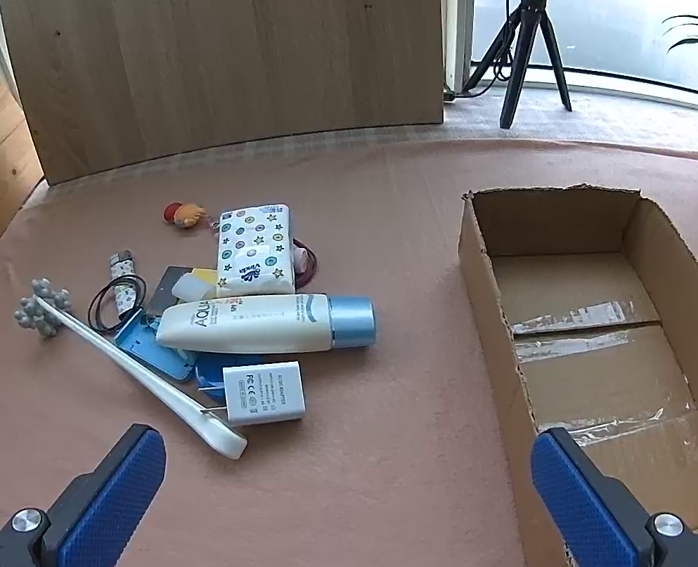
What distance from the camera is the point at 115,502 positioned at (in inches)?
2.95

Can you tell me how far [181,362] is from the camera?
0.293m

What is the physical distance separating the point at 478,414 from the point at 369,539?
0.337 feet

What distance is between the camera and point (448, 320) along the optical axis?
1.004 feet

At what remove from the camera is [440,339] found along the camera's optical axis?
0.296 m

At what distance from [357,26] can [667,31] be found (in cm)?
59.2

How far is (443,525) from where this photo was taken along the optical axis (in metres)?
0.211

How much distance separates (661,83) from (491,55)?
41.1 centimetres

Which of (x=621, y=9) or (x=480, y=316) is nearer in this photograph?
(x=480, y=316)

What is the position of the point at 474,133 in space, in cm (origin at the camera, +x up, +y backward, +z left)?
(18.3, -49.1, -15.2)

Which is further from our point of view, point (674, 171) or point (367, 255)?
point (674, 171)

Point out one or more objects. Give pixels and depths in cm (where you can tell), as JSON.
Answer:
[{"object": "blue cap", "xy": [354, 322], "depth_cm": 28.0}, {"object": "patterned tissue pack", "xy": [254, 250], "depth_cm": 30.9}, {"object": "white charger", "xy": [265, 394], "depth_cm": 24.8}, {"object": "blue case", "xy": [152, 350]}, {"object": "small orange toy", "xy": [183, 213], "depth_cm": 39.1}]

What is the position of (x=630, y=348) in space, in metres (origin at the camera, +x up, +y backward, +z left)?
(-0.045, -0.269, -0.208)

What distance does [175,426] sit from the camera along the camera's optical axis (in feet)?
0.860

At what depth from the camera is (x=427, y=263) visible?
345 mm

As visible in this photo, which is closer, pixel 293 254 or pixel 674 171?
pixel 293 254

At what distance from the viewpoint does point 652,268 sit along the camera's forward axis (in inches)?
11.17

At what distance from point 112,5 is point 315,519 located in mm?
559
